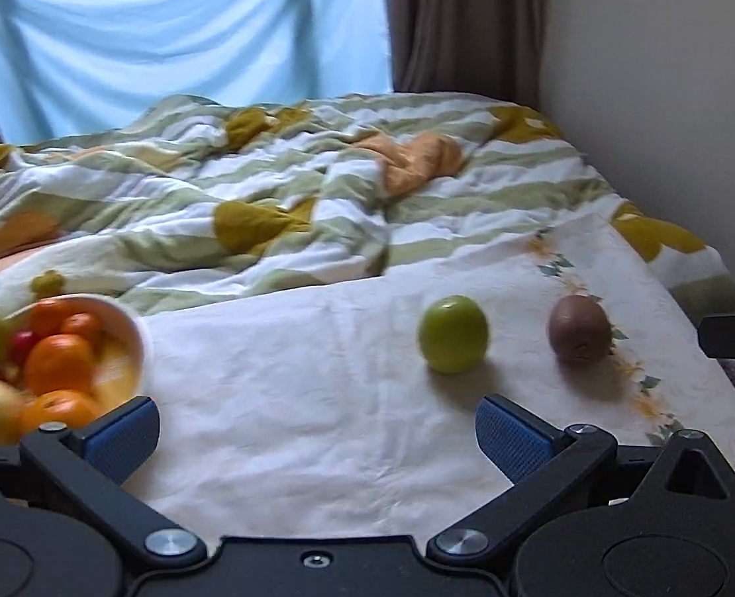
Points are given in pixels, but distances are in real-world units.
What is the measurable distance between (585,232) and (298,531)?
0.374 metres

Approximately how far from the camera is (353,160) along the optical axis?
861 mm

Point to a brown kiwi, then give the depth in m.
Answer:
(580, 329), 0.327 m

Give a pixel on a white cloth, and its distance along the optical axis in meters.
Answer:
[317,395], 0.332 meters

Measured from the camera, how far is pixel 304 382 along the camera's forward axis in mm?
340

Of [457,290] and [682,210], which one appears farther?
[682,210]

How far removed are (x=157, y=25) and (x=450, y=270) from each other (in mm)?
1265

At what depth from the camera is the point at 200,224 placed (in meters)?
0.736

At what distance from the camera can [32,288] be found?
642 millimetres

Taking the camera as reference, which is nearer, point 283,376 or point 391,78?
point 283,376

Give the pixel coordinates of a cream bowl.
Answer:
(132, 349)

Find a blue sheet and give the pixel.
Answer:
(178, 24)

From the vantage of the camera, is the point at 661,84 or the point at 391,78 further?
the point at 391,78

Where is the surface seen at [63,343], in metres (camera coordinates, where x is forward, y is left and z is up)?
(0.303, 0.215, -0.033)

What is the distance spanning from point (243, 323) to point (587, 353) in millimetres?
262

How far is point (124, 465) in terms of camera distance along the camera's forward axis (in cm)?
11.1

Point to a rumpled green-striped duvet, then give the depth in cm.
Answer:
(185, 196), 80.2 cm

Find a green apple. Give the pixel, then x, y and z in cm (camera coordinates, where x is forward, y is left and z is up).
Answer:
(453, 333), at (32.5, -5.7, -2.4)

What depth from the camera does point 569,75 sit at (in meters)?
1.124

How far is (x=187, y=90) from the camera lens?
1.333 metres

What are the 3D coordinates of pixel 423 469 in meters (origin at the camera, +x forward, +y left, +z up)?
(0.289, -0.036, -0.104)

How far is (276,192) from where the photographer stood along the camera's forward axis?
88.5cm

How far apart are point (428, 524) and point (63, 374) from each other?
25.7cm
